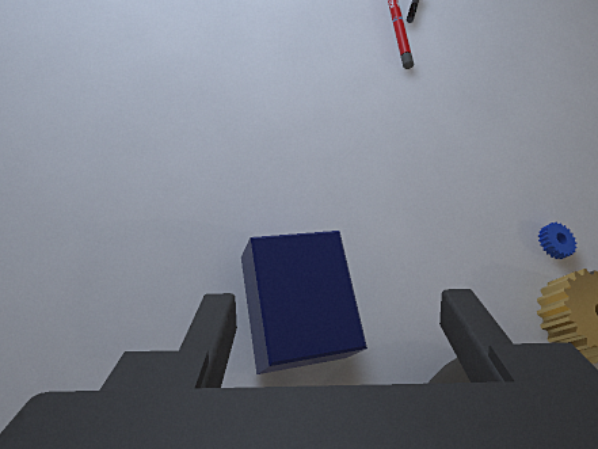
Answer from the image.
jaw tip to the pen distance	27.9 centimeters
jaw tip to the gear at pixel [589, 316] distance	19.1 centimeters
jaw tip to the bolt distance	31.2 centimeters
jaw tip to the gear at pixel [557, 240] distance	21.7 centimeters
